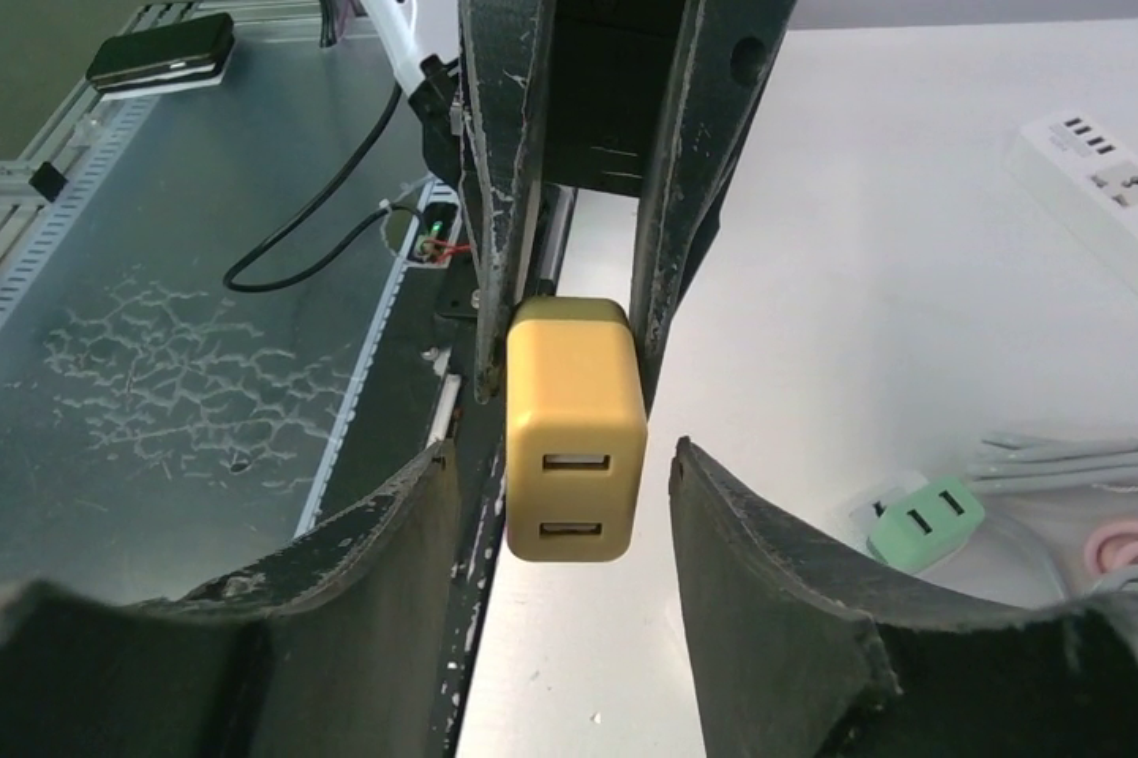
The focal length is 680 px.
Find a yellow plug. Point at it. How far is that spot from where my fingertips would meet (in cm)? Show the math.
Where the fingertips would meet: at (564, 456), depth ~ 14.9 cm
Yellow plug: at (577, 433), depth ~ 12.2 cm
Ahead = object depth - fingertip depth = 12.2 - 14.9 = -2.7 cm
Right of the fingertips ~ 0.3 cm
Down from the fingertips ~ -0.7 cm
Total distance = sqrt(ahead**2 + right**2 + down**2) = sqrt((-2.7)**2 + 0.3**2 + (-0.7)**2) = 2.8 cm
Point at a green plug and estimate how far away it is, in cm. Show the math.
Location: (926, 525)
Edge pixels: (908, 497), (941, 556)
Span in pixels = sqrt((941 - 908)**2 + (556 - 497)**2) = 68 px
Physical span ~ 3.0 cm
Depth = focal length * physical span / span in pixels = 680 * 3.0 / 68 = 30.0 cm
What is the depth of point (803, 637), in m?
0.066
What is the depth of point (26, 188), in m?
0.630
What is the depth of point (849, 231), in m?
0.488
